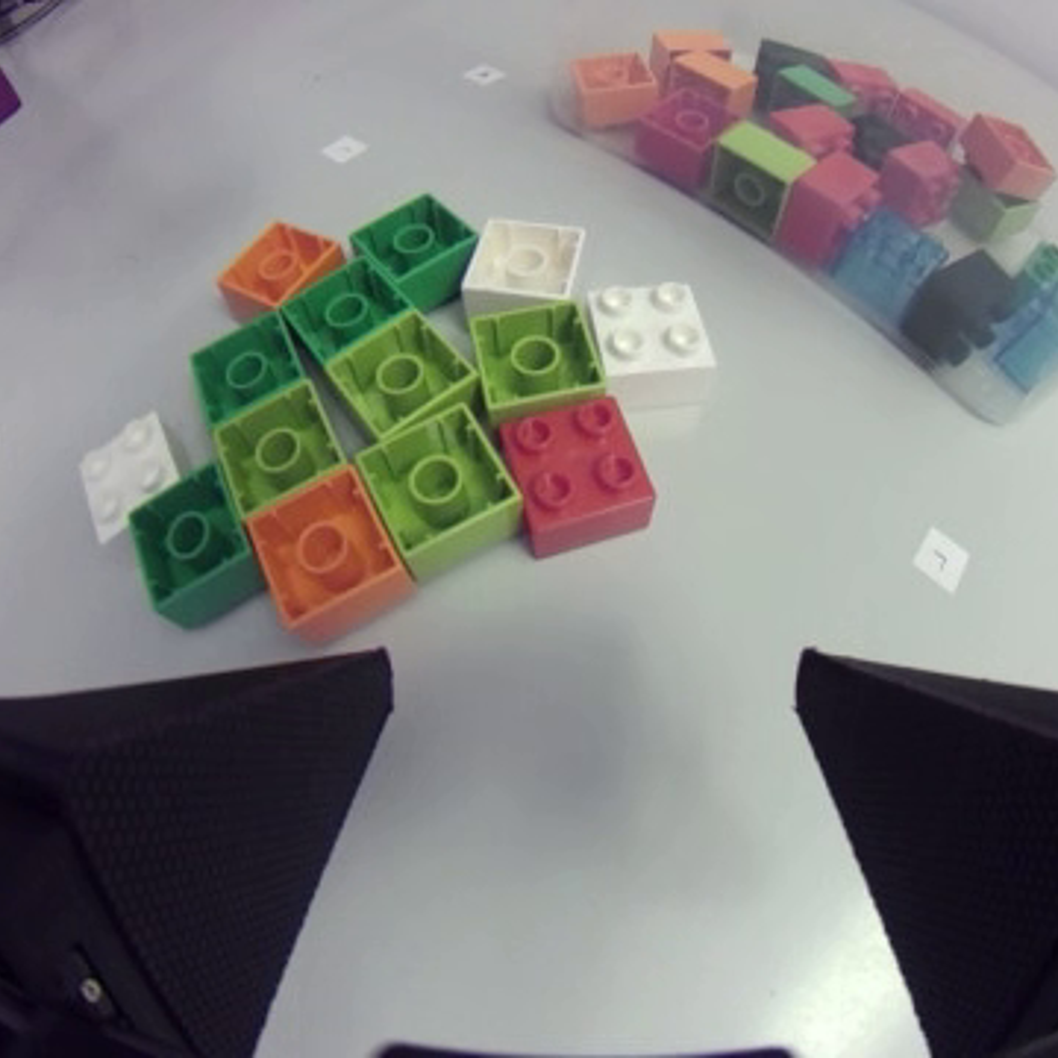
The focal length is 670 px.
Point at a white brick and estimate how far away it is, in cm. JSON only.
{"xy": [645, 318], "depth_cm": 18.6}
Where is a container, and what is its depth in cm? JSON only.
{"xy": [997, 160], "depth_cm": 13.3}
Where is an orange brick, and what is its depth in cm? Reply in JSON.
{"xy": [339, 577], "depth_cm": 14.8}
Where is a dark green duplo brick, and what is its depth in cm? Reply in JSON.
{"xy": [201, 574], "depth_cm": 15.0}
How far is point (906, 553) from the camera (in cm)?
18.0
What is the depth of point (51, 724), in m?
0.040
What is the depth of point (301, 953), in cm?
12.4
